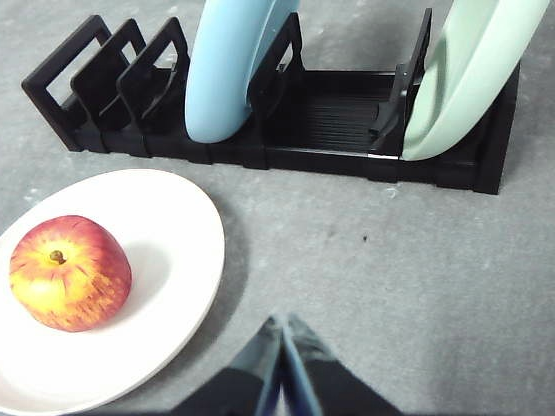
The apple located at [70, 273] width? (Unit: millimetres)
75 millimetres
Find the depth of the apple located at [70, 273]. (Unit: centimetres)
27.0 centimetres
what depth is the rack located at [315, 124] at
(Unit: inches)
15.6 inches
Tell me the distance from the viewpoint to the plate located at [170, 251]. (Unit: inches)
13.6 inches
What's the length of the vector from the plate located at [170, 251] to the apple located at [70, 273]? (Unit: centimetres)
8.6 centimetres
